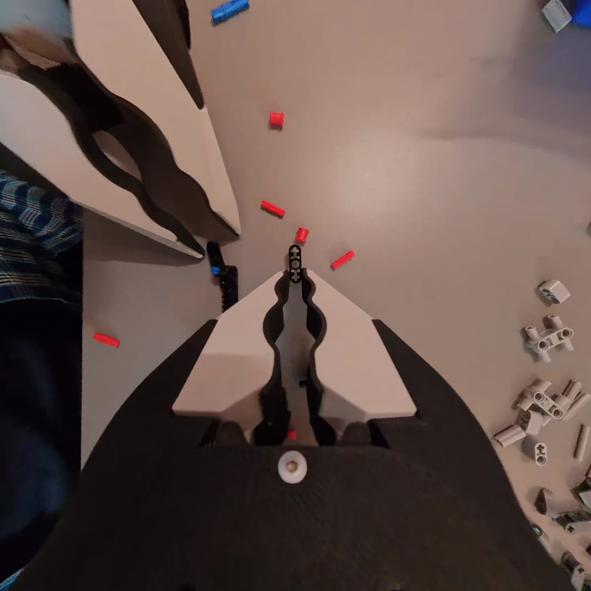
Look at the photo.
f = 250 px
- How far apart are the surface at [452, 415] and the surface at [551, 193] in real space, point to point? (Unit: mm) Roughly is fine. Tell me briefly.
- Roughly 184mm in a straight line.
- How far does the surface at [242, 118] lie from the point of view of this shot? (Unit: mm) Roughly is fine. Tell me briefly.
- That's 156mm.
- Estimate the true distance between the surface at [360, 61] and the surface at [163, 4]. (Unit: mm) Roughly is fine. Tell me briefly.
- Just about 122mm.
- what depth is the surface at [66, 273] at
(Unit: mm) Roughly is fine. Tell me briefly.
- It's about 214mm away.
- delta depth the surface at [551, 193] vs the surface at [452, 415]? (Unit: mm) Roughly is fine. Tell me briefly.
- 96mm more distance.
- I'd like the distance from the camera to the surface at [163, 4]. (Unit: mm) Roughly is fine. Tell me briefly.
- Roughly 80mm from the viewpoint.
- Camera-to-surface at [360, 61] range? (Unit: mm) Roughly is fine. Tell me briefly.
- About 154mm.
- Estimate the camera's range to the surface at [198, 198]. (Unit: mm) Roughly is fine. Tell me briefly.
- Approximately 158mm.
